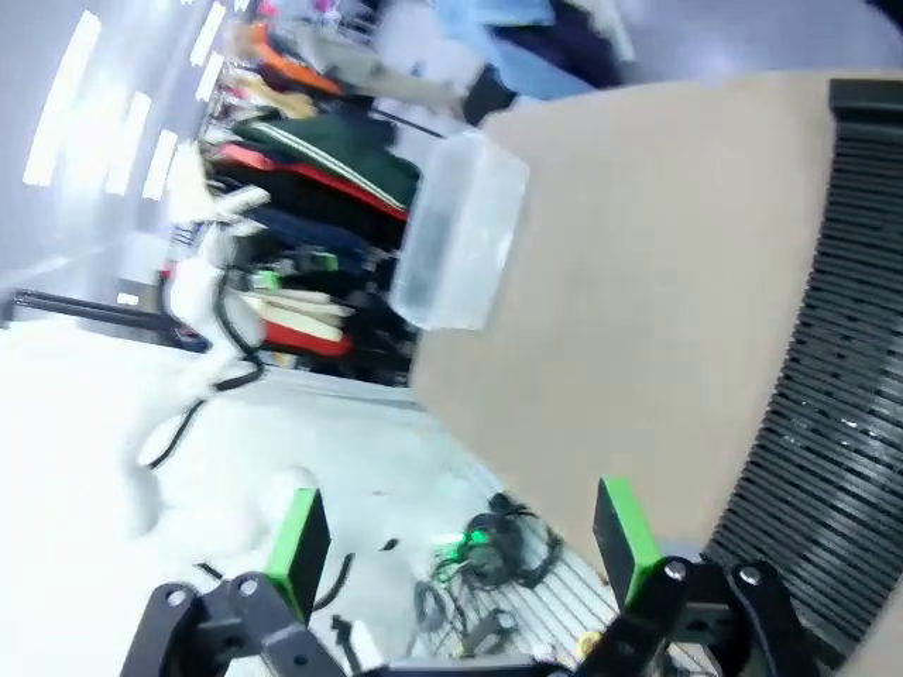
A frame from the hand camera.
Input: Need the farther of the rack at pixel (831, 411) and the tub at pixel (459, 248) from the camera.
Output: tub
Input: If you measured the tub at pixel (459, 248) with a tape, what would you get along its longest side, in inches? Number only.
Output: 12.1
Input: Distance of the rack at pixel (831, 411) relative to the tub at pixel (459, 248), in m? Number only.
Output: 0.557
